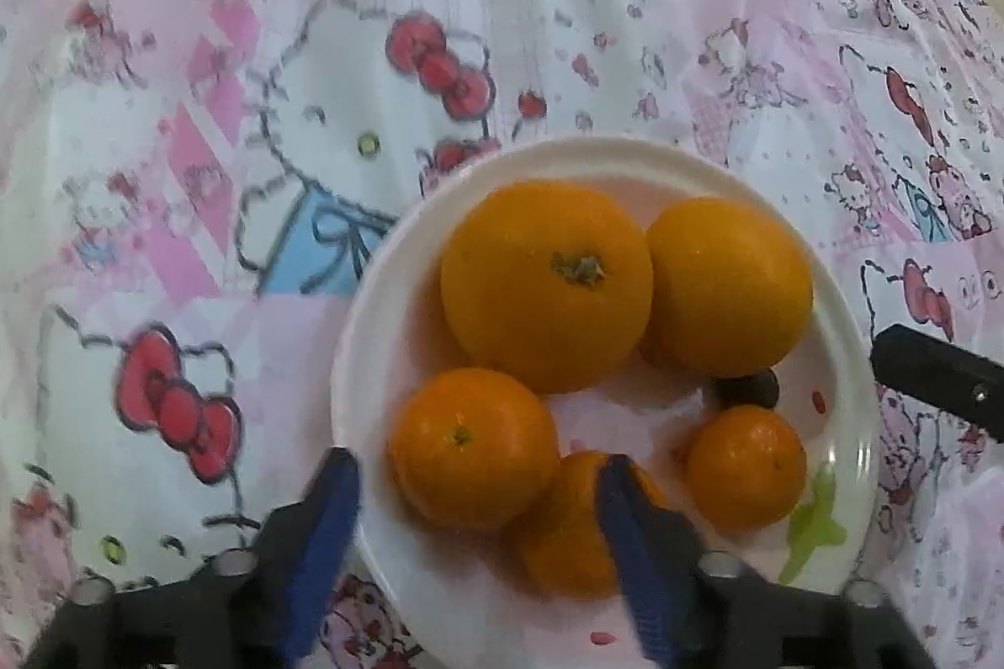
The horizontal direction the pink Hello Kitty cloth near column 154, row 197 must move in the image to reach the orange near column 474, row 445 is right.
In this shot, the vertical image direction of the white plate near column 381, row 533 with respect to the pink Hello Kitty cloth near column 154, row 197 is down.
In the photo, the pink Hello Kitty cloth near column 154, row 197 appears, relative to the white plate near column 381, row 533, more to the left.
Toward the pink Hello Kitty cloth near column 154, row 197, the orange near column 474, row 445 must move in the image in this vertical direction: up.
